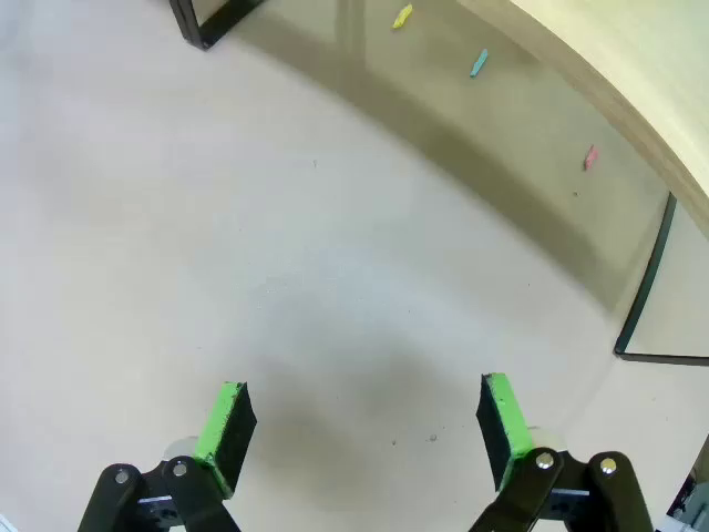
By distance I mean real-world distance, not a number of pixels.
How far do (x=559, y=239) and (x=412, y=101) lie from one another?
148mm

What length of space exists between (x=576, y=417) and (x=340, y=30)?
0.345 m

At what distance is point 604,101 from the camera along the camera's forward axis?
0.127m

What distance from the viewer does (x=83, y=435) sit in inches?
8.59

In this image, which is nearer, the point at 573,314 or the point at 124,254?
the point at 124,254

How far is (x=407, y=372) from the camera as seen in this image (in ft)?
0.820

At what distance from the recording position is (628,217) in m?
0.284

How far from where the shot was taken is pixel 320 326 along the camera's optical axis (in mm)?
246

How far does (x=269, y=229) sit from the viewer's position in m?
0.249

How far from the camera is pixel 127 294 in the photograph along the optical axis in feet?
0.763

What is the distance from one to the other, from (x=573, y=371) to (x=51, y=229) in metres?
0.396

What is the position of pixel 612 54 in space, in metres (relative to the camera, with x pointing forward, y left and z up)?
(0.108, -0.090, 0.078)

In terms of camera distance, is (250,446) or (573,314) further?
(573,314)

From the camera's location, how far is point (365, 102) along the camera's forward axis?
0.266m

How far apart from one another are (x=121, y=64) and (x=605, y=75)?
12.46 inches

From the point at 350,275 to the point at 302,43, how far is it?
177mm

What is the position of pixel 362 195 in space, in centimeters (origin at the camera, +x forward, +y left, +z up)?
(25.8, -0.2, 5.0)

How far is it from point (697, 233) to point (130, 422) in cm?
51.2

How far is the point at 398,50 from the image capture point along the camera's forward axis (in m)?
0.274

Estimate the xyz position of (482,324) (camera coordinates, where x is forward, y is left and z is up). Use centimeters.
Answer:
(25.9, -8.2, -3.4)
